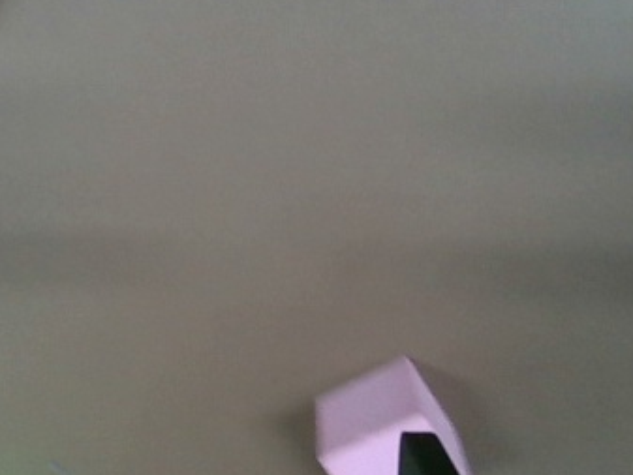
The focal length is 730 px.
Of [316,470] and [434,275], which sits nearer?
[434,275]

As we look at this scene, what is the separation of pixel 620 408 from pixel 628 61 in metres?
0.205

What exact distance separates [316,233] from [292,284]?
3.4 cm

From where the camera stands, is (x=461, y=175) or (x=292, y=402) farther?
(x=292, y=402)

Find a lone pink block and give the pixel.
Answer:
(387, 442)

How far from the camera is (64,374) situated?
0.445m

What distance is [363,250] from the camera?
417 millimetres

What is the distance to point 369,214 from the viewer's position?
41.0cm

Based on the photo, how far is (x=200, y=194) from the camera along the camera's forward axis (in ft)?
1.325

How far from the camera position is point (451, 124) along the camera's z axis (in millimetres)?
392

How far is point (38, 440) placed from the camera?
463mm

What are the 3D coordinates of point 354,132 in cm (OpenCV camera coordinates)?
(1.9, -5.7, 39.2)

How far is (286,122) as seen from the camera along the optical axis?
390mm

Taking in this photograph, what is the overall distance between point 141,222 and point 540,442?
0.898 ft

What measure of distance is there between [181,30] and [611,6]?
216 millimetres

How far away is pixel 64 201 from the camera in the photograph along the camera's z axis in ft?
1.326

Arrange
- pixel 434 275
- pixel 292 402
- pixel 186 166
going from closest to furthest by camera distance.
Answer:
pixel 186 166 → pixel 434 275 → pixel 292 402

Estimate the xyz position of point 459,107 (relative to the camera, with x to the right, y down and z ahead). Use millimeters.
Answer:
(74, -68, 389)
